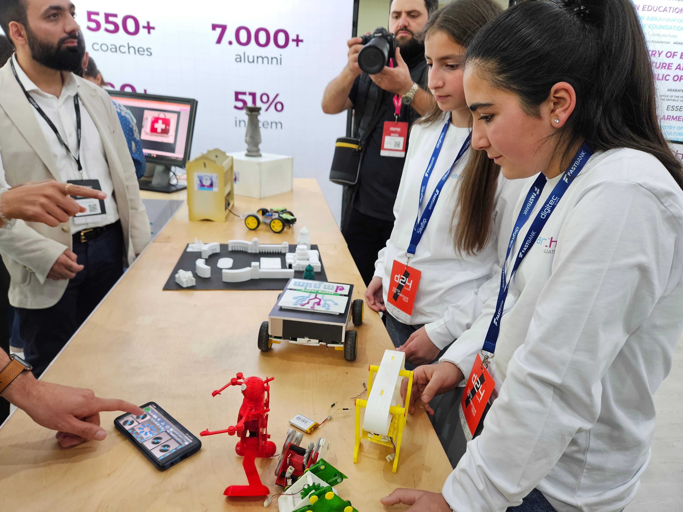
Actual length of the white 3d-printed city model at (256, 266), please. I make the white 3d-printed city model at (256, 266) about 1.3 feet.
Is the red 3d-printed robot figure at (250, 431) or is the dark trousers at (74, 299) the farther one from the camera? The dark trousers, it's more distant.
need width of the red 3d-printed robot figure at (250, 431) About 0.3 feet.
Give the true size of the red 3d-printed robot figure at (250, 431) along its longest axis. Around 0.6 feet long.
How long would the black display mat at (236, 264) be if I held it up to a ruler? Roughly 1.3 feet at its longest.
